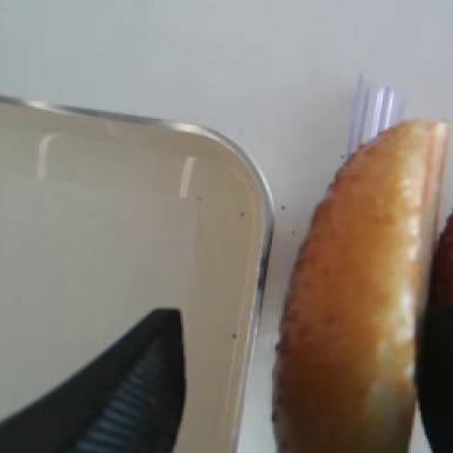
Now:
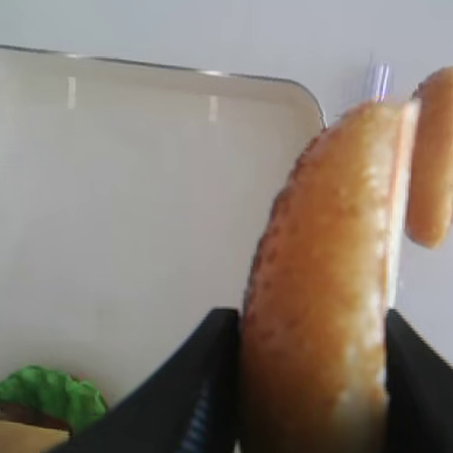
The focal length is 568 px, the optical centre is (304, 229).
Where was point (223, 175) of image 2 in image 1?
[96, 280]
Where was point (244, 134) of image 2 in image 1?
[129, 208]
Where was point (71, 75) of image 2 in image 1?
out of view
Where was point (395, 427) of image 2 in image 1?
on the gripper
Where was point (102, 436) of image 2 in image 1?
on the gripper
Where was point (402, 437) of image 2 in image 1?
on the gripper
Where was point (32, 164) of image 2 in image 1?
out of view
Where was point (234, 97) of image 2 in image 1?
[106, 138]
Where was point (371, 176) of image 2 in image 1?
moved
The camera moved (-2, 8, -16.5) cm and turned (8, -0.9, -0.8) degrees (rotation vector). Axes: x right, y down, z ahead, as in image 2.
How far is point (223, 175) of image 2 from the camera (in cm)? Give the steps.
In image 1: (96, 280)
Lens distortion: small
With the camera's turn undone = (96, 280) rotated by (-8, 0.9, 0.8) degrees = (100, 358)
Disparity in y = 358 - 175 = 183 px
Pixels from centre = 358 - 229 = 129 px
Depth = (focal length · move down - pixels from centre · move ahead) / disparity = (568 · 8 - 129 · (-16.5)) / 183 = (4544 - (-2128.5)) / 183 = 6672.5 / 183 = 36.5 cm
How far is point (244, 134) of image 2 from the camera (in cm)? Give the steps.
In image 1: (129, 208)
Lens distortion: small
With the camera's turn undone = (129, 208) rotated by (-8, 0.9, 0.8) degrees = (138, 285)
Disparity in y = 285 - 134 = 151 px
Pixels from centre = 285 - 229 = 56 px
Depth = (focal length · move down - pixels from centre · move ahead) / disparity = (568 · 8 - 56 · (-16.5)) / 151 = (4544 - (-924)) / 151 = 5468 / 151 = 36.2 cm
